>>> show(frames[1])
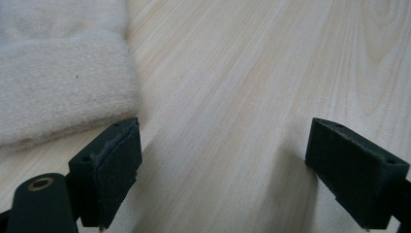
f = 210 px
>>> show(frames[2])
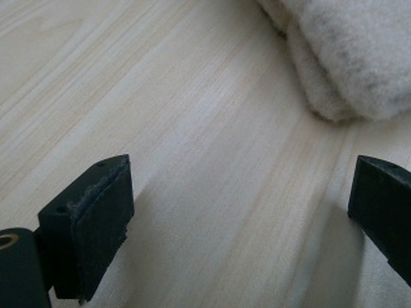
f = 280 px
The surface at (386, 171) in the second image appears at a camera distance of 7.4cm.
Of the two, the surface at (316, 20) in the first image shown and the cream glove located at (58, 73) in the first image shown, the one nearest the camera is the cream glove located at (58, 73) in the first image shown.
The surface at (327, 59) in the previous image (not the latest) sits 13.4cm from the camera.
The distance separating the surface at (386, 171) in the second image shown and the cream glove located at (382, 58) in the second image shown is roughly 4.6cm.
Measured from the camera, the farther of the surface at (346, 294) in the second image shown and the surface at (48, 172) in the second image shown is the surface at (48, 172) in the second image shown.
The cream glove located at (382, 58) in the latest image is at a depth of 9.5cm.
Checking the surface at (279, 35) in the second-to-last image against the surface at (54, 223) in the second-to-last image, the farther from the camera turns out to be the surface at (279, 35) in the second-to-last image.
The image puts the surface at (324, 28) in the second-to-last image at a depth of 14.8cm.
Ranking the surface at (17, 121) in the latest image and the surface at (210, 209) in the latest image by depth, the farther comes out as the surface at (17, 121) in the latest image.
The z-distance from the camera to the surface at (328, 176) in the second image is 10.9cm.
